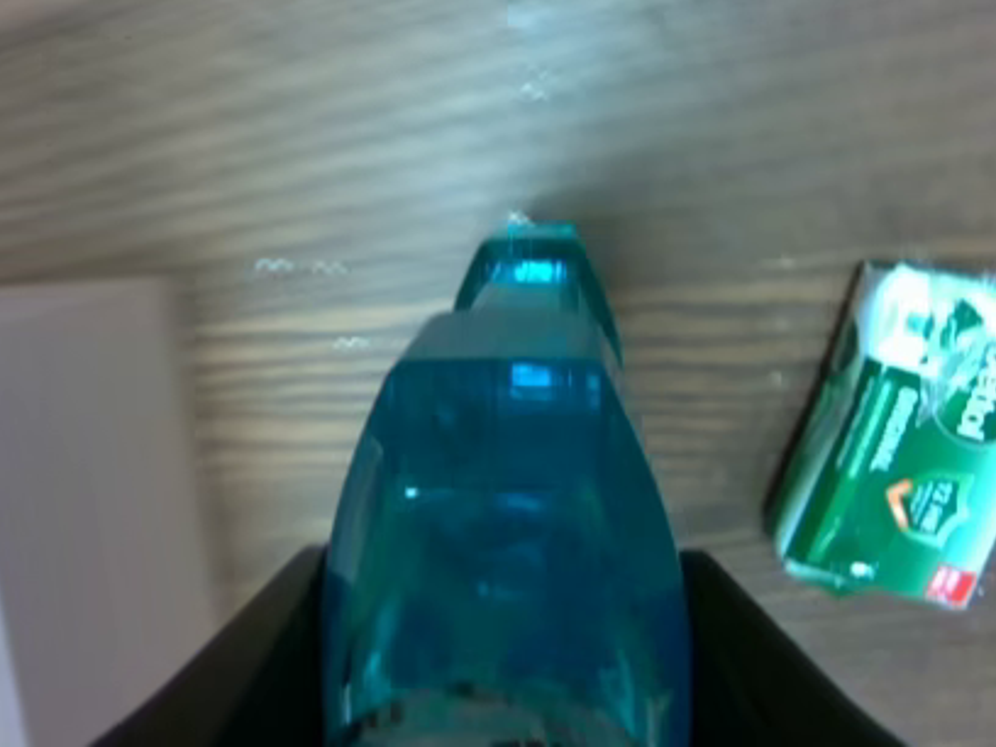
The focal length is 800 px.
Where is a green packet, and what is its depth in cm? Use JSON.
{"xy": [955, 357], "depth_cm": 20.3}
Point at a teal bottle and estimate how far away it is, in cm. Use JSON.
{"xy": [504, 599], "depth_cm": 7.1}
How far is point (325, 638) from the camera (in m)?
0.076
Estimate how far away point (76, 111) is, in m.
0.240
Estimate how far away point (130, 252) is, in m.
0.247
